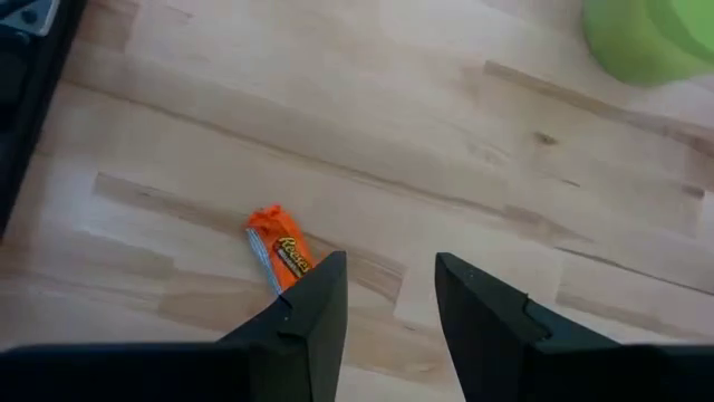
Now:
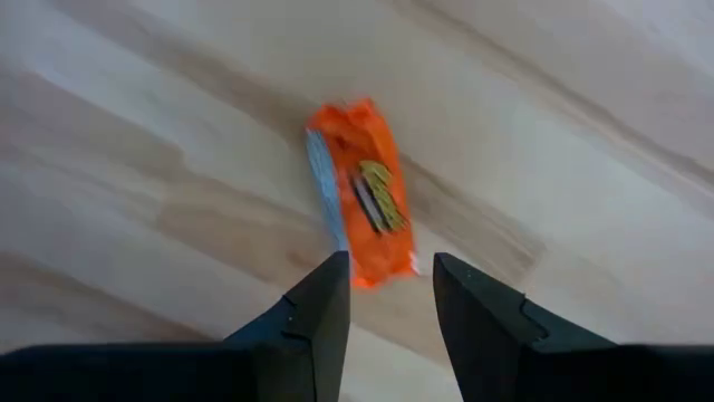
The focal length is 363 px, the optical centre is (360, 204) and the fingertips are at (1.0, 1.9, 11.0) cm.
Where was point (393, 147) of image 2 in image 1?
[295, 227]
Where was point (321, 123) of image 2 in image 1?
[253, 222]
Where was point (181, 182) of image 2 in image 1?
[172, 279]
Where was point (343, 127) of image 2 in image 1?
[264, 222]
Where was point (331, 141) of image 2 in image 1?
[259, 230]
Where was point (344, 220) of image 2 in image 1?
[276, 274]
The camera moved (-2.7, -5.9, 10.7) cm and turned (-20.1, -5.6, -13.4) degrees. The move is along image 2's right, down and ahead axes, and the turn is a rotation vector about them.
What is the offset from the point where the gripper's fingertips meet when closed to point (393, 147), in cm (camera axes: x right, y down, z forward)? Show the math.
Match in image 1: (295, 227)
Lens distortion: small
Without the rotation = (295, 227) rotated by (20.1, 5.6, 13.4) degrees = (341, 86)
Disparity in y = 86 − 147 = -61 px
Pixels from centre = 86 − 204 = -118 px
Depth = (focal length × move down − pixels from centre × move ahead) / disparity = (363 × (-5.9) − (-118) × 10.7) / (-61) = (-2141.7 − (-1262.6)) / (-61) = -879.1 / (-61) = 14.4 cm
Right of the camera = (x − centre x) × depth / focal length = (393 − 360) × 14.4 / 363 = 1.3 cm
Down from the camera = (y − centre y) × depth / focal length = (147 − 204) × 14.4 / 363 = -2.3 cm
From the fingertips = (right, down, depth) − fingertips = (1.3, -2.3, 14.4) − (1.0, 1.9, 11.0) = (0.3, -4.2, 3.4) cm
Would the fingertips close on that exact spot? no
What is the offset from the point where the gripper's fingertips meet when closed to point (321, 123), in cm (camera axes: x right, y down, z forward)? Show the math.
Match in image 1: (253, 222)
Lens distortion: small
Without the rotation = (253, 222) rotated by (20.1, 5.6, 13.4) degrees = (300, 71)
Disparity in y = 71 − 123 = -52 px
Pixels from centre = 71 − 204 = -133 px
Depth = (focal length × move down − pixels from centre × move ahead) / disparity = (363 × (-5.9) − (-133) × 10.7) / (-52) = (-2141.7 − (-1423.1)) / (-52) = -718.6 / (-52) = 13.8 cm
Right of the camera = (x − centre x) × depth / focal length = (321 − 360) × 13.8 / 363 = -1.5 cm
Down from the camera = (y − centre y) × depth / focal length = (123 − 204) × 13.8 / 363 = -3.1 cm
From the fingertips = (right, down, depth) − fingertips = (-1.5, -3.1, 13.8) − (1.0, 1.9, 11.0) = (-2.5, -5.0, 2.8) cm
Would the fingertips close on that exact spot? no
